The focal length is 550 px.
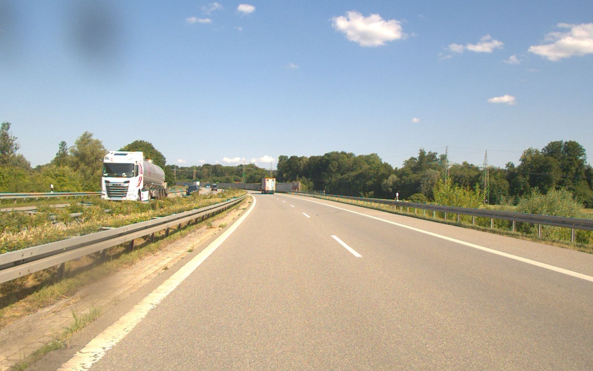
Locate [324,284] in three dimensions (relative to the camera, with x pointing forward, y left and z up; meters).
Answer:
(8.81, -0.44, -1.50)

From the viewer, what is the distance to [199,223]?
835 inches

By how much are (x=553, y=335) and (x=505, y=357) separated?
104 cm

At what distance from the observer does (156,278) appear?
30.9ft

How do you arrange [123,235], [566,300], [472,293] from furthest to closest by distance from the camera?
[123,235], [472,293], [566,300]

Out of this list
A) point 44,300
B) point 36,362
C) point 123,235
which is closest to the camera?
point 36,362

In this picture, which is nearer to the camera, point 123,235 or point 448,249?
point 123,235

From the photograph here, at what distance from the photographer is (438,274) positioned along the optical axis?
32.6 feet

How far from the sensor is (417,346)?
17.7 ft

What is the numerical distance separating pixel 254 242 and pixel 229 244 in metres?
0.96

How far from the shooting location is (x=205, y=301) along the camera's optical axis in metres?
7.47

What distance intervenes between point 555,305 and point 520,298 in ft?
1.80

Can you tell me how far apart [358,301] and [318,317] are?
1042 millimetres

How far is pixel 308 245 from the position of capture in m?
14.9

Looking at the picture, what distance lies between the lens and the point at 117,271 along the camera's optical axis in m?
9.98

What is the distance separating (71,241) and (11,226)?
1136 mm

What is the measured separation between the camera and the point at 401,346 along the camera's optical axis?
539 centimetres

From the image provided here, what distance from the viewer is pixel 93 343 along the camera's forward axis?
17.8ft

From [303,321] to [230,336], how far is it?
1004 mm

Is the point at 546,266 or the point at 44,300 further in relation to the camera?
the point at 546,266

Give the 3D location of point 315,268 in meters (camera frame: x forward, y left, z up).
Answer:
(10.65, -0.36, -1.51)

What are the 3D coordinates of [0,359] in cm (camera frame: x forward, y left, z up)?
(514, 275, -153)

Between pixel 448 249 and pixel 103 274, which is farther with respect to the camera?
pixel 448 249
